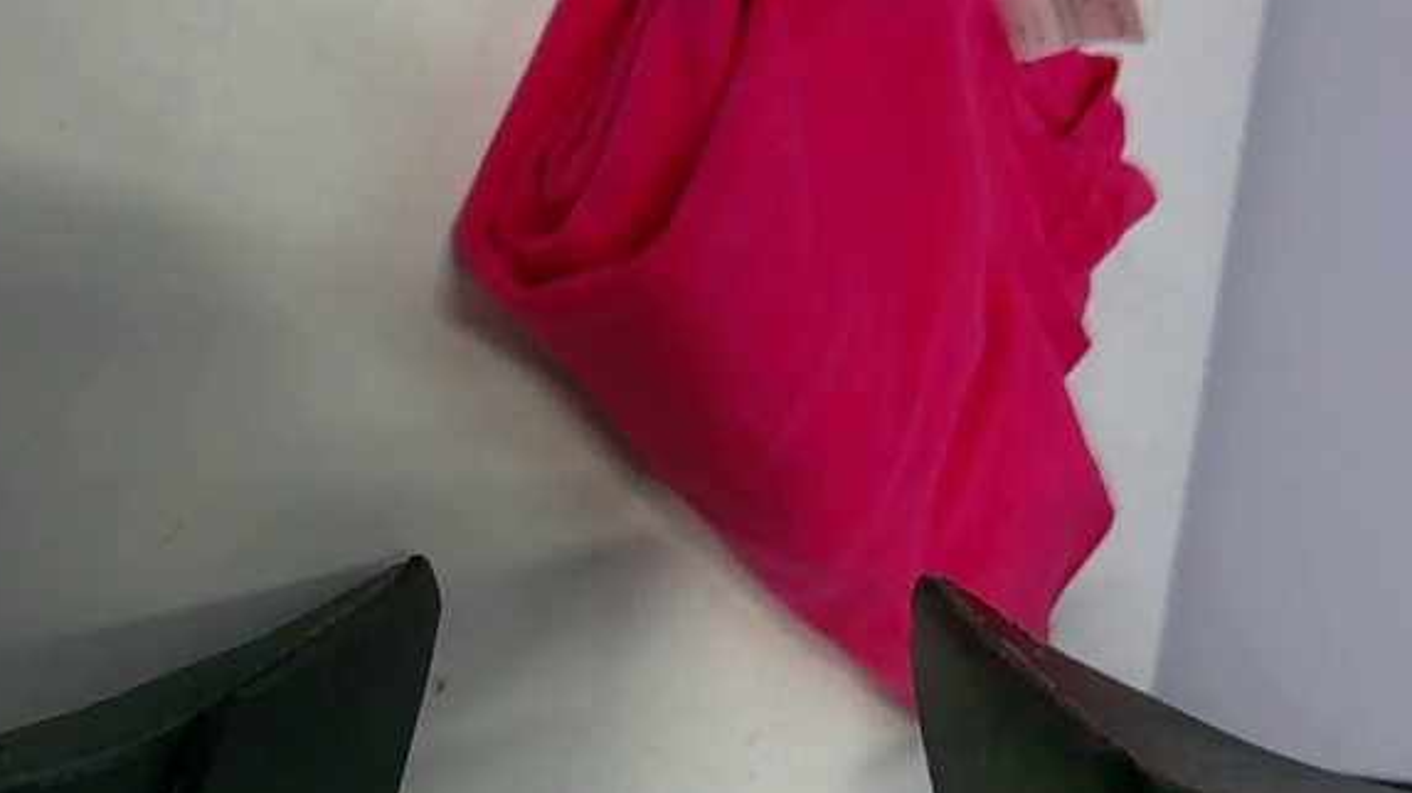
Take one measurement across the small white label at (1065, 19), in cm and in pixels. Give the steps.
Physical size ≈ 3.4 cm
Endpoints: (1006, 30), (1137, 6)
Size in pixels = √((1137 − 1006)² + (30 − 6)²) = 133 px
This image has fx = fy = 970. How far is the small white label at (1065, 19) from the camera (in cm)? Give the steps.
Depth = focal length × physical size ÷ size in pixels = 970 × 3.4 ÷ 133 = 24.8 cm
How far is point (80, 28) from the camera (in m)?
0.106
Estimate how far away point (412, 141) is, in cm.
14.1
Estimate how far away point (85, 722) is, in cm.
8.4
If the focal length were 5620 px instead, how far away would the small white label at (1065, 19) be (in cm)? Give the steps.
Depth = focal length × physical size ÷ size in pixels = 5620 × 3.4 ÷ 133 = 143.7 cm
